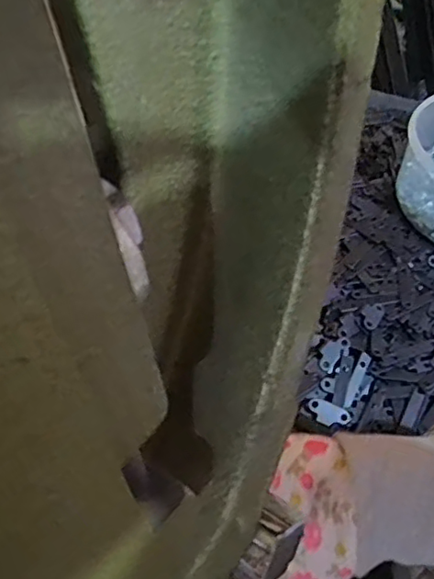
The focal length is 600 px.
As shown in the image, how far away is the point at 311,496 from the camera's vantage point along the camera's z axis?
0.885ft

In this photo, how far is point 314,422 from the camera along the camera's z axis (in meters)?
0.395

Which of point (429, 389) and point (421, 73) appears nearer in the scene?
point (429, 389)

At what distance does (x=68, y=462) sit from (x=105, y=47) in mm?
68

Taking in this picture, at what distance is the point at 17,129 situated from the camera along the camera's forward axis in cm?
6.7

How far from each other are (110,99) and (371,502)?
0.719 ft

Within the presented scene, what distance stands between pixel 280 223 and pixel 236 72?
32mm

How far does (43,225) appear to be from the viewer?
7.4 centimetres

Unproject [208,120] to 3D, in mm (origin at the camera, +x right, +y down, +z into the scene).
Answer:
(-2, -35, 132)

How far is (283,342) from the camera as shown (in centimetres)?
13.7

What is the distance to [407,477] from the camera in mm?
269

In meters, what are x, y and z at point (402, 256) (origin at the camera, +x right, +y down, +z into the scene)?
(0.152, -0.026, 0.490)

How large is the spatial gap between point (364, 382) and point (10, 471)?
0.362 meters

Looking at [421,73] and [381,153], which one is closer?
[381,153]

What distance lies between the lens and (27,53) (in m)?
0.065

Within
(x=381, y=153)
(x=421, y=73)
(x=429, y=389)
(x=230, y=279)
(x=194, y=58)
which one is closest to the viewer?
(x=194, y=58)

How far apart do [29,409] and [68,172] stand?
3.0cm

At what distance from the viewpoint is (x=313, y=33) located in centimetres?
11.4

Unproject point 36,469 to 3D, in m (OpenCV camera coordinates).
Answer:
(-0.025, 0.025, 0.083)

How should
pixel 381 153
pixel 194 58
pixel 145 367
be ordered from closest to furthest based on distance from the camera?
pixel 145 367
pixel 194 58
pixel 381 153

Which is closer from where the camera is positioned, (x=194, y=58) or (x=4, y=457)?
(x=4, y=457)

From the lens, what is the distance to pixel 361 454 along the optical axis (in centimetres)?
28.7
